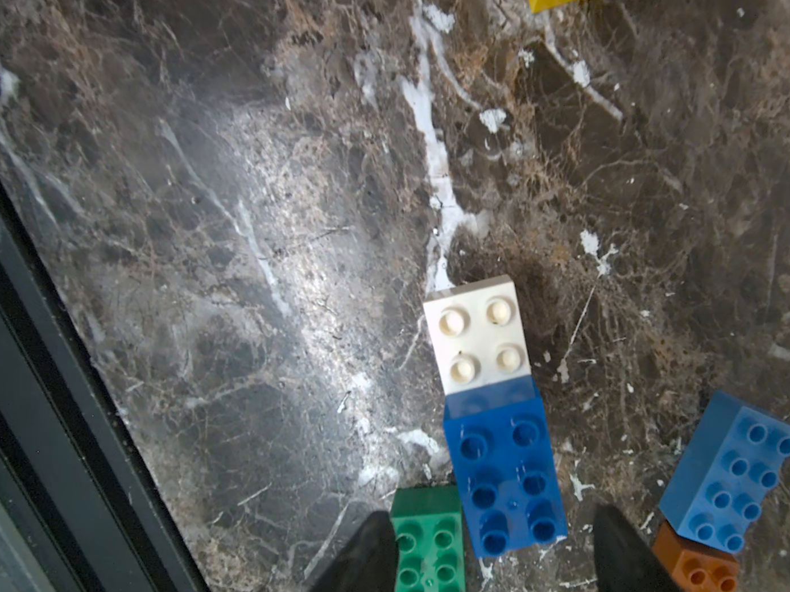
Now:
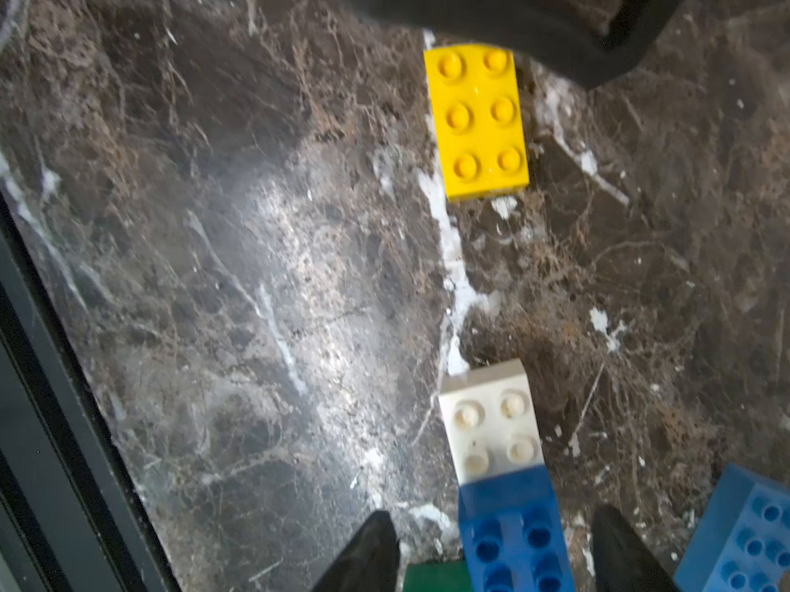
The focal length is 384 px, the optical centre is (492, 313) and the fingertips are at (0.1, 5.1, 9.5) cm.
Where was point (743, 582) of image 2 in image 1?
[727, 501]
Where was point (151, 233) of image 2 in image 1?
[120, 142]
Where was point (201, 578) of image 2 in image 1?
[190, 502]
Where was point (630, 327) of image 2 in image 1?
[621, 251]
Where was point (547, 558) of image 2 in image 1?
[533, 459]
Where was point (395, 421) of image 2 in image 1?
[382, 345]
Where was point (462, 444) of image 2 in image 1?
[447, 353]
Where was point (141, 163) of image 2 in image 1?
[106, 65]
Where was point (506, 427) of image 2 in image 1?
[492, 335]
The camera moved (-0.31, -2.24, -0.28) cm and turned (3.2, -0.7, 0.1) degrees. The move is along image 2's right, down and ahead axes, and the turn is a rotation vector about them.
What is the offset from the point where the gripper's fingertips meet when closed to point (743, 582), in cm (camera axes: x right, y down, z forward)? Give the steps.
In image 1: (727, 501)
Lens distortion: small, but non-square pixels can throw off triangulation
Depth by eye ≈ 16.8 cm
Right of the camera ≈ 11.0 cm
Down from the camera ≈ 11.0 cm
From the fingertips = (right, down, depth) - fingertips = (11.0, 11.0, 16.8) - (0.1, 5.1, 9.5) = (10.9, 5.9, 7.3) cm
Would the fingertips close on that exact spot? no
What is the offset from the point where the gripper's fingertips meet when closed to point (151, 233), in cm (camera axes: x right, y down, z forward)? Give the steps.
In image 1: (120, 142)
Lens distortion: small, but non-square pixels can throw off triangulation
Depth by eye ≈ 15.5 cm
Right of the camera ≈ -13.9 cm
Down from the camera ≈ -3.0 cm
From the fingertips = (right, down, depth) - fingertips = (-13.9, -3.0, 15.5) - (0.1, 5.1, 9.5) = (-14.0, -8.1, 6.0) cm
Would the fingertips close on that exact spot? no
